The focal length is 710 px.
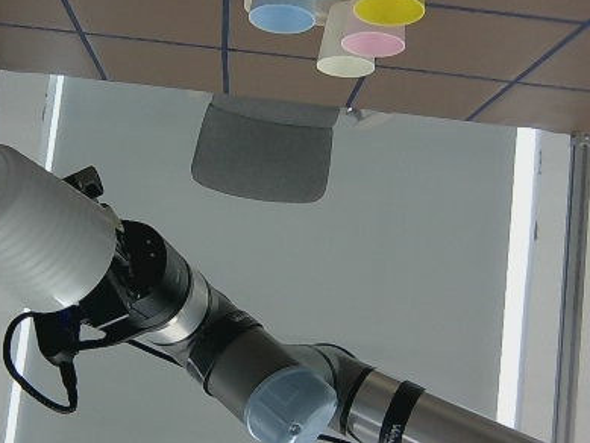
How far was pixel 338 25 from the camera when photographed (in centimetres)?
90.9

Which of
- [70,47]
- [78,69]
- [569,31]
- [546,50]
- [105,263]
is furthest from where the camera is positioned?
[78,69]

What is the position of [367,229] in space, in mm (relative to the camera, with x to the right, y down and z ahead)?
(253, 30, 2507)

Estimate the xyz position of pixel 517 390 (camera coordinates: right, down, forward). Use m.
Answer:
(0.761, 0.582, 2.491)

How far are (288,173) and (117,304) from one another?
5.208ft

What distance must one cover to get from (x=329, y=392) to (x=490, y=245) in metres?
2.03

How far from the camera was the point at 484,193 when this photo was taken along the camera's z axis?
8.432 feet

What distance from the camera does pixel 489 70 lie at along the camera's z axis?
116.7 centimetres

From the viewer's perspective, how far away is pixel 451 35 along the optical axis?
1044 millimetres

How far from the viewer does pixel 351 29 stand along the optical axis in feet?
2.81

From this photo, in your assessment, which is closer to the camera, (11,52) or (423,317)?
(11,52)

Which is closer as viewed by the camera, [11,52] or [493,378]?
[11,52]

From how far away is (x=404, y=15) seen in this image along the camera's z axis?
78.7 cm

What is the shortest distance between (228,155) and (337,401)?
4.908ft

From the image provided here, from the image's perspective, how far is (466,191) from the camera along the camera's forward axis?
2563mm

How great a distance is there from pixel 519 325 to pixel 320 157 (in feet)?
3.17

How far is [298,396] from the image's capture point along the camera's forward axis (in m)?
0.61

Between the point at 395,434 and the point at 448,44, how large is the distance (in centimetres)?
62.6

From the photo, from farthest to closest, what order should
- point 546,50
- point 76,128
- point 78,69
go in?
point 76,128 → point 78,69 → point 546,50

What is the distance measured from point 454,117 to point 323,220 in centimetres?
111.2

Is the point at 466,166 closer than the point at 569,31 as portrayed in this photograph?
No

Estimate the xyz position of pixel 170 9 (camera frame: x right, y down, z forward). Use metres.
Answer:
(-0.181, -0.308, 1.022)

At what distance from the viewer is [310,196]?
2.10m
